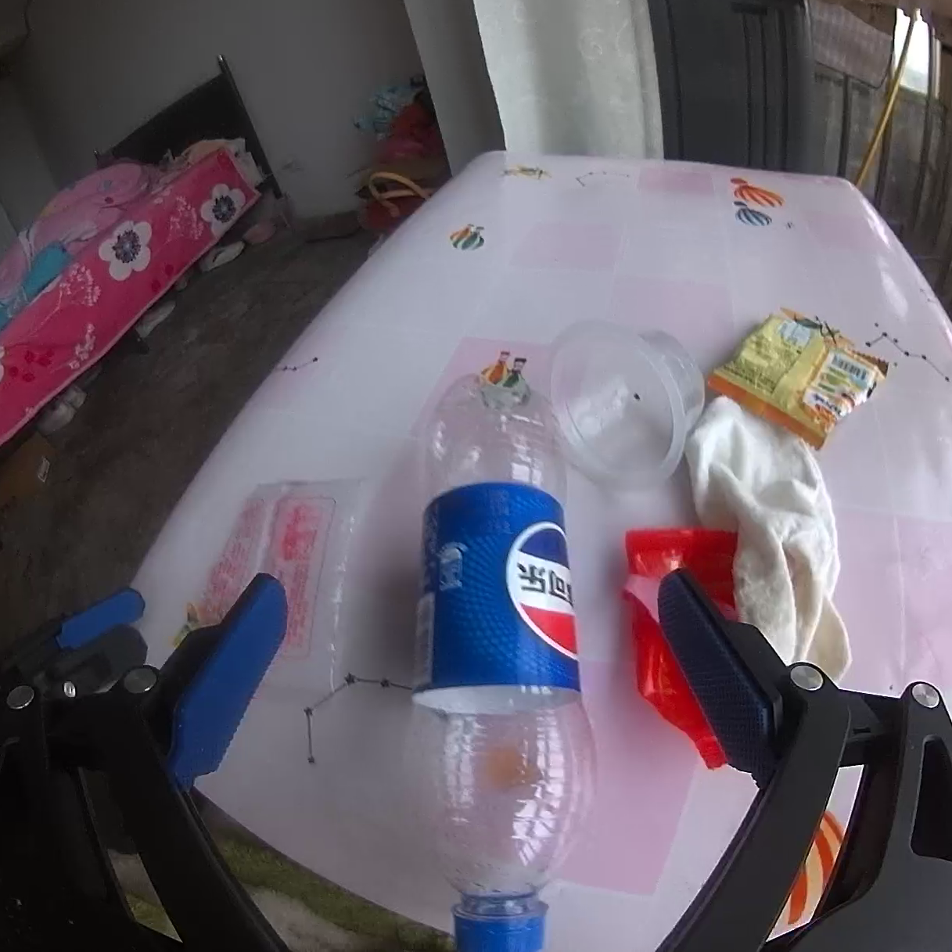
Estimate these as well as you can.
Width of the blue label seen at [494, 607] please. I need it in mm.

Looks like 53 millimetres.

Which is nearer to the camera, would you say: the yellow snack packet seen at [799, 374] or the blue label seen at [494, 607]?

That's the blue label.

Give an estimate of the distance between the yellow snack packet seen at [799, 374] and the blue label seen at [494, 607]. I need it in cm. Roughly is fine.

Around 22 centimetres, point to point.

